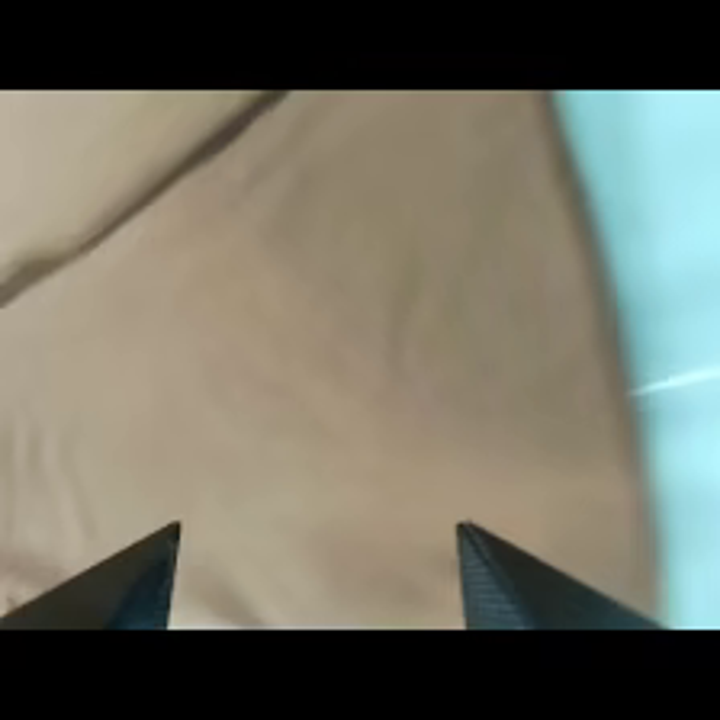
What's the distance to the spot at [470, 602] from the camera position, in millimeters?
Roughly 185 mm.
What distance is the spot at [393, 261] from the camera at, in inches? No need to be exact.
Roughly 8 in.
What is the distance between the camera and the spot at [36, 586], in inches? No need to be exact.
Roughly 18 in.
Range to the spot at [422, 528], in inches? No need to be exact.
Roughly 10 in.
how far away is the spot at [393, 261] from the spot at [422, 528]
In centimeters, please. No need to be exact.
Roughly 9 cm.
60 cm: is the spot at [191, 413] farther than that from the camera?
No.
